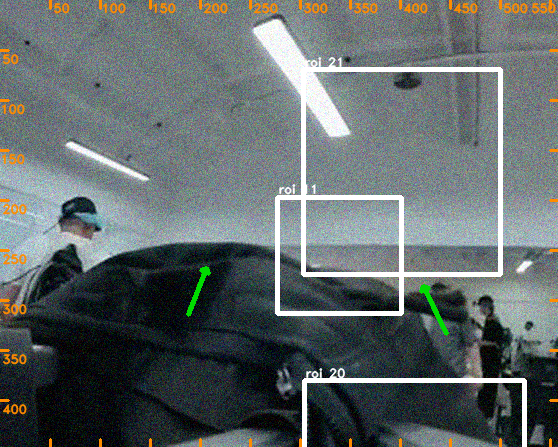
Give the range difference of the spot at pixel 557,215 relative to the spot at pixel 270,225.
About -1.97 m
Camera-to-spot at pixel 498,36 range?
About 1.76 m
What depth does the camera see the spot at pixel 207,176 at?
About 5.30 m
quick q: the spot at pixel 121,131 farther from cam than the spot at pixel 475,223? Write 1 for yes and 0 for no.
1
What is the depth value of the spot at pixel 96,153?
About 3.57 m
